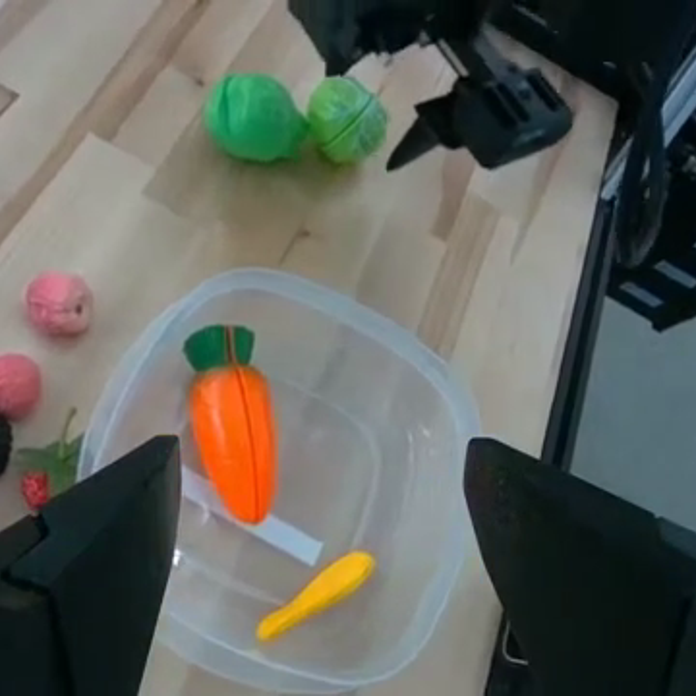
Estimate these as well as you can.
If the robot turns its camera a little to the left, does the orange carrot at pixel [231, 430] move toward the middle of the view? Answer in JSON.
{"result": "yes"}
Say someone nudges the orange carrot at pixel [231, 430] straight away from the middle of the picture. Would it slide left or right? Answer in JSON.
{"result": "left"}
